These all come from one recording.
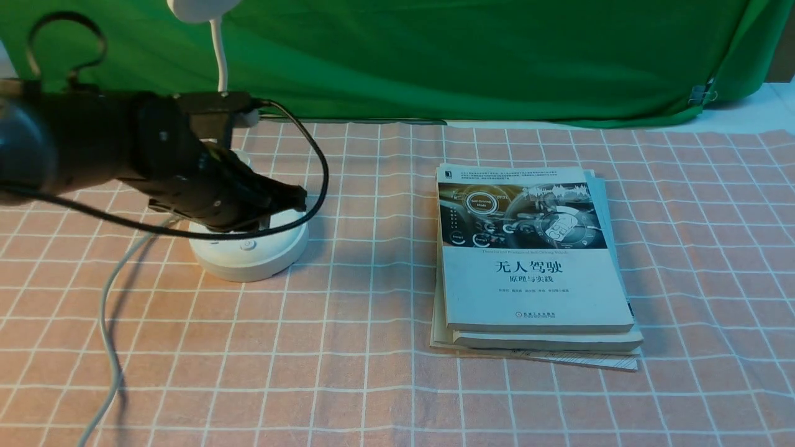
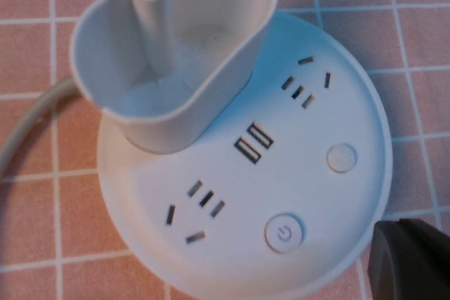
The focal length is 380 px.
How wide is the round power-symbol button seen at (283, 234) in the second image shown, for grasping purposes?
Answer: About 1.5 centimeters.
